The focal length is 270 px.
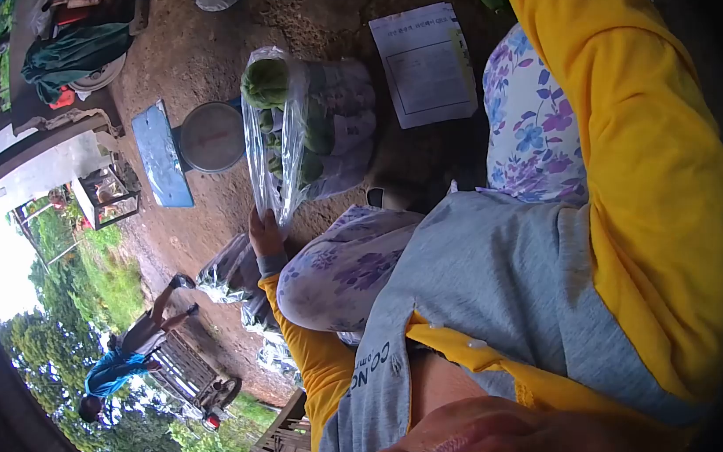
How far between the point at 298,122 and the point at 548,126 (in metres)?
0.330

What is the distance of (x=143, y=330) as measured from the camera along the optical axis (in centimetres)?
137.9

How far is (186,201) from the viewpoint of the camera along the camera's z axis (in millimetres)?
595

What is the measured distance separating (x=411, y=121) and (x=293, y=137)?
1.084 feet

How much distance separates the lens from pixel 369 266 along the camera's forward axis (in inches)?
15.50

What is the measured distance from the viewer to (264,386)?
7.871 ft

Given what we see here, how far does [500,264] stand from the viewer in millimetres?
167

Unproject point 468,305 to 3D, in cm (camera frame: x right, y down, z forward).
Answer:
(7.9, 5.8, 18.1)

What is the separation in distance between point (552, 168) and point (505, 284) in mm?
136

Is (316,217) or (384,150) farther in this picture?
(316,217)

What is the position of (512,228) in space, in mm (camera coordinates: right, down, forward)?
(110, 1, 175)

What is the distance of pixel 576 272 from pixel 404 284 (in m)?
0.180

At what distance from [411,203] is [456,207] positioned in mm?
329

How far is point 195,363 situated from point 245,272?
2050 millimetres

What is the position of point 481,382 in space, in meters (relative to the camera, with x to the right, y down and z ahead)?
(0.075, 0.094, 0.132)

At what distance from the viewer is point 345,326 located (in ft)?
1.299

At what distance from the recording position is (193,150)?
633mm

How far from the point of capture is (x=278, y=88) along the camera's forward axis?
1.090 ft

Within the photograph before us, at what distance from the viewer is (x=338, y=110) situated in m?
0.462
